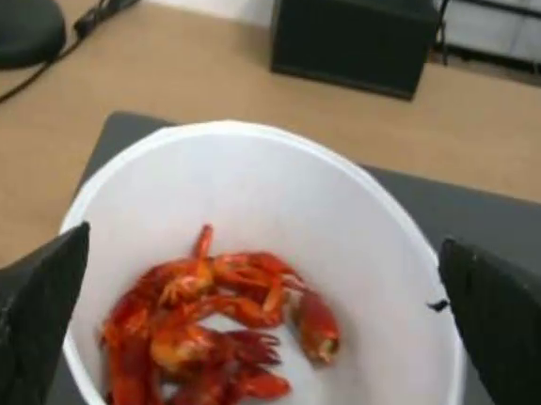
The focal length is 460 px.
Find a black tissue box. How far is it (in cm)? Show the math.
Location: (348, 33)
Endpoints: (273, 6), (434, 39)
Span in pixels = sqrt((434 - 273)**2 + (39 - 6)**2) = 164 px
True span ~ 21.2 cm
Distance from the camera = focal length * true span / span in pixels = 460 * 21.2 / 164 = 59.5 cm
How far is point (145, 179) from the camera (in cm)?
33.5
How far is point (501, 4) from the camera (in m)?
2.81
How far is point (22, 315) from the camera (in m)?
0.09
